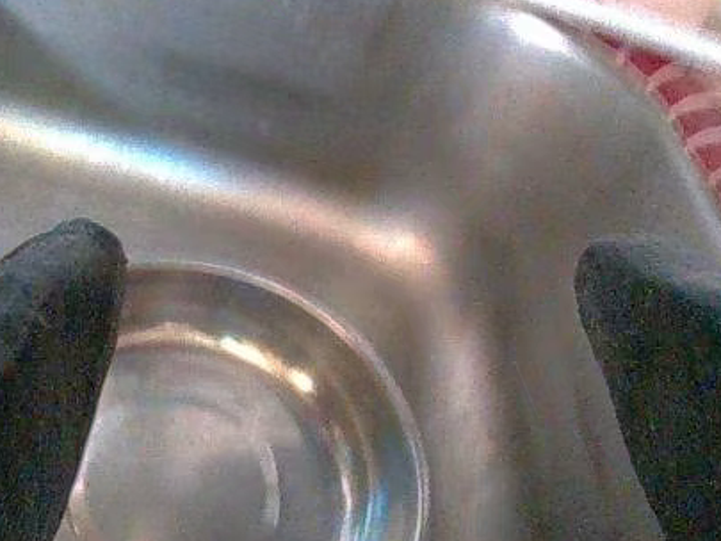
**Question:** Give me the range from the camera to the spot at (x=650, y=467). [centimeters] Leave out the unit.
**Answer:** 8.9

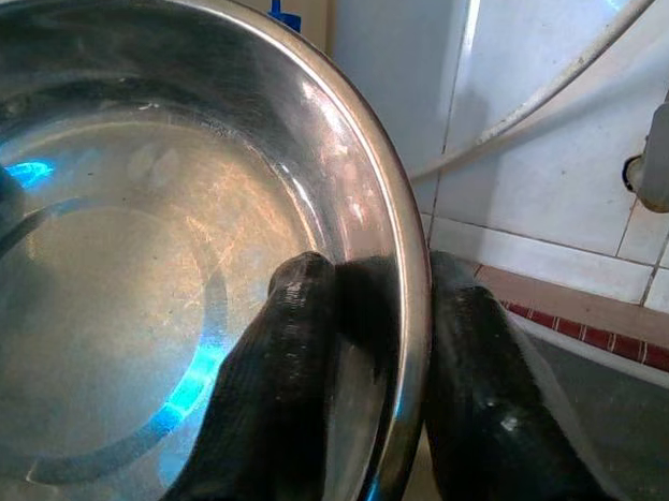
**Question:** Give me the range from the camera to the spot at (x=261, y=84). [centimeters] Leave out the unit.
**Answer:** 10.6

